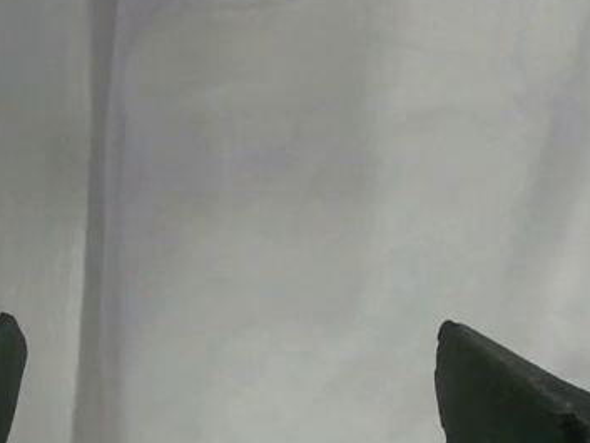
Looking through the camera, the surface at (507, 81) is about 26.4 centimetres away.
Measured point to point, the surface at (560, 278) and the surface at (49, 375) are 20.5 centimetres apart.
Taking depth into account, the surface at (169, 34) and the surface at (345, 328) are 11.9 centimetres apart.
The depth of the surface at (49, 375) is 21.1 centimetres.
The range from the camera to the surface at (169, 34) is 20.2 centimetres.
